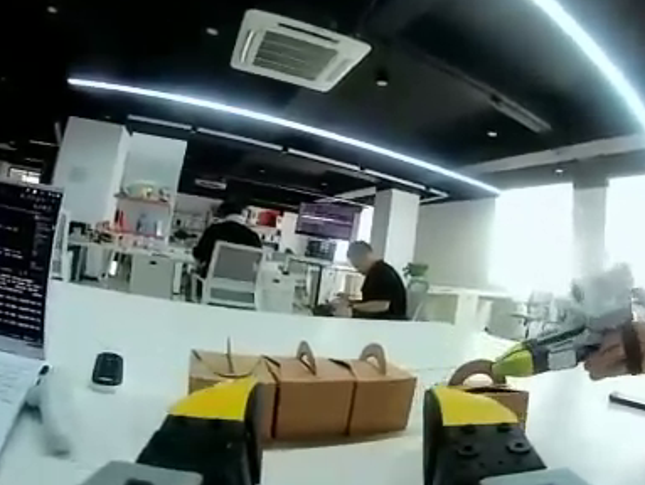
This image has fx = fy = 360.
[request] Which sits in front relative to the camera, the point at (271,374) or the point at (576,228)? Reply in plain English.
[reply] The point at (271,374) sits closer.
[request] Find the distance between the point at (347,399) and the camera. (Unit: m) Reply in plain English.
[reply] Looks like 0.41 m.
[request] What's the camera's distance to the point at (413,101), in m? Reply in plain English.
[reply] The camera is 3.59 m from the point at (413,101).
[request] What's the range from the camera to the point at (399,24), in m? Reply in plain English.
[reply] It's roughly 2.41 m from the lens.
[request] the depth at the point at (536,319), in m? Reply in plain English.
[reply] 4.28 m, roughly.
